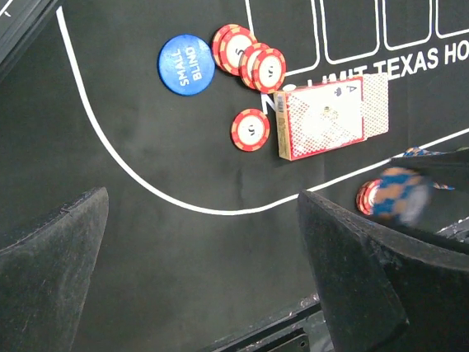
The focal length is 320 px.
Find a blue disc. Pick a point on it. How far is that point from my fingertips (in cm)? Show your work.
Where the fingertips would meet: pixel (201, 197), depth ≈ 14.9 cm
Blue disc: pixel (187, 64), depth ≈ 26.8 cm
Forward = object depth - fingertip depth = 26.8 - 14.9 = 11.9 cm
Right of the fingertips ≈ -1.3 cm
Down from the fingertips ≈ -9.5 cm
Straight-line distance = sqrt(forward^2 + right^2 + down^2) = sqrt(11.9^2 + (-1.3)^2 + (-9.5)^2) = 15.3 cm
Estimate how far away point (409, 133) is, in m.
0.383
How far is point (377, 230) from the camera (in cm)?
9.5
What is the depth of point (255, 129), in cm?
30.4
